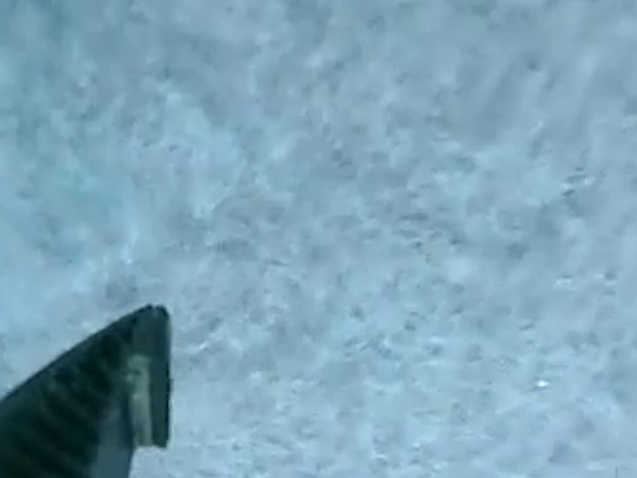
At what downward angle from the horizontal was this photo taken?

about 64 degrees

